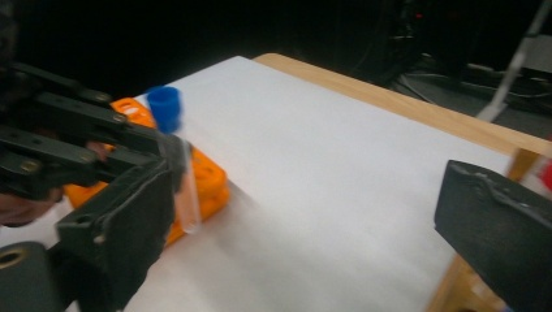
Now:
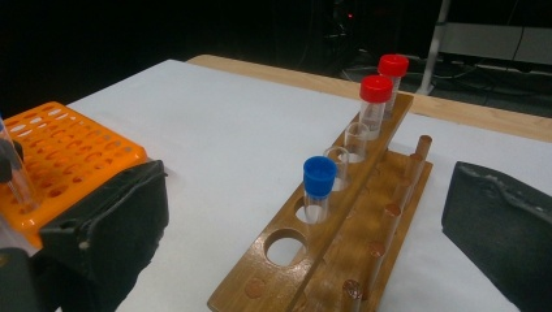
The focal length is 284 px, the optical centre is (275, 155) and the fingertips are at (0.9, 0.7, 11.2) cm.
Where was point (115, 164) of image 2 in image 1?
[198, 187]
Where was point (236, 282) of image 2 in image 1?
out of view
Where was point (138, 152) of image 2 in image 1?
[219, 176]
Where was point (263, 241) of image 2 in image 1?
out of view
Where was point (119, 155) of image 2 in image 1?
[200, 177]
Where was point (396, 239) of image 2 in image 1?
out of view
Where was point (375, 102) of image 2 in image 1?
out of view
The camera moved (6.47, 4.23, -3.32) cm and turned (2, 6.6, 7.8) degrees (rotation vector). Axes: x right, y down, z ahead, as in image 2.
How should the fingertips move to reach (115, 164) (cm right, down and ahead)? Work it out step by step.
Match in image 1: (198, 187)
Lens distortion: small
Without the rotation = (198, 187) rotated by (-2, -6.6, -7.8) degrees = (167, 211)
Parallax in x = 167 - 115 = 52 px
Pixels from centre = 167 - 275 = -108 px
Depth = (focal length * move right - pixels from centre * move ahead) / parallax = (284 * 6.47 - (-108) * (-3.32)) / 52 = (1837.48 - 358.56) / 52 = 1478.92 / 52 = 28.4 cm
Right of the camera = (x - centre x) * depth / focal length = (115 - 275) * 28.4 / 284 = -16.0 cm
Down from the camera = (y - centre y) * depth / focal length = (164 - 155) * 28.4 / 284 = 0.9 cm
From the fingertips = (right, down, depth) - fingertips = (-16.0, 0.9, 28.4) - (0.9, 0.7, 11.2) = (-16.9, 0.2, 17.2) cm
Would the fingertips close on that exact spot? no
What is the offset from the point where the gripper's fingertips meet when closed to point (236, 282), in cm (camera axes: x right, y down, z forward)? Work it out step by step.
Match in image 1: out of view, so can't triangulate
Depth by eye: about 13.8 cm
Right of the camera = (x - centre x) * depth / focal length = (236 - 275) * 13.8 / 284 = -1.9 cm
Down from the camera = (y - centre y) * depth / focal length = (282 - 155) * 13.8 / 284 = 6.2 cm
From the fingertips = (right, down, depth) - fingertips = (-1.9, 6.2, 13.8) - (0.9, 0.7, 11.2) = (-2.8, 5.5, 2.6) cm
Would the fingertips close on that exact spot? no
